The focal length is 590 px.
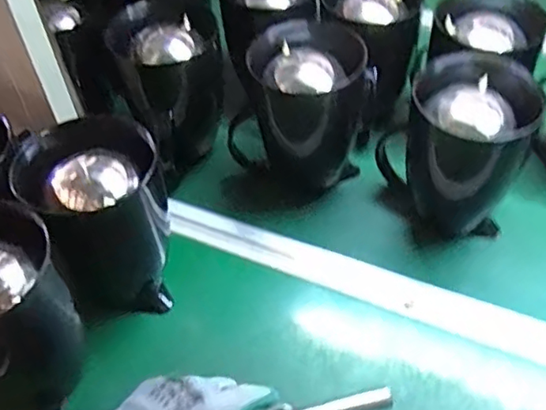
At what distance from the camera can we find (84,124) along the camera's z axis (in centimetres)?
57.0

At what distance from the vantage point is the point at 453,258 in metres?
0.719

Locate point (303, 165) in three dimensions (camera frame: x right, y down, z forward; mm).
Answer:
(38, -49, 734)

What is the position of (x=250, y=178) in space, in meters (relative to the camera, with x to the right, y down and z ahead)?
(-0.028, -0.034, 0.745)

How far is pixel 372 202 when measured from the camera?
752 mm

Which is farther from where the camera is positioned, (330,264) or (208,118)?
(208,118)

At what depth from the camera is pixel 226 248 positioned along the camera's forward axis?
2.237 feet

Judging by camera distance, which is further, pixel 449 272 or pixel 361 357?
pixel 449 272

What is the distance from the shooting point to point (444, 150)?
2.032 feet

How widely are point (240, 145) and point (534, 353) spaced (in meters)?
0.405

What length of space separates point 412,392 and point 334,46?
0.402 metres

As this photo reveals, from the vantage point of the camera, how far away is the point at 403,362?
602 millimetres

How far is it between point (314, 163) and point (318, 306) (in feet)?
0.610

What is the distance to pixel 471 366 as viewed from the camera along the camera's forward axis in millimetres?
596

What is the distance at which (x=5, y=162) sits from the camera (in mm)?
537

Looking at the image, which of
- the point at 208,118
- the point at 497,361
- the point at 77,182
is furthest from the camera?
the point at 208,118

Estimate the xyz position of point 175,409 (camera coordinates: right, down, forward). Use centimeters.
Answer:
(-7.7, 16.0, 46.3)

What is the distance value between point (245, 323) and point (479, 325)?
24.9 centimetres

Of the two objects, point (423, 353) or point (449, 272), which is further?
point (449, 272)

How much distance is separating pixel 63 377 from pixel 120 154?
22.3cm

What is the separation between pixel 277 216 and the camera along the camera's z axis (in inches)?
30.47

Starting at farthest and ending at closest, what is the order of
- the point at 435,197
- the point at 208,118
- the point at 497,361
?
the point at 208,118 > the point at 435,197 > the point at 497,361

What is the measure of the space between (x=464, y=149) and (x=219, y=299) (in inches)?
12.11
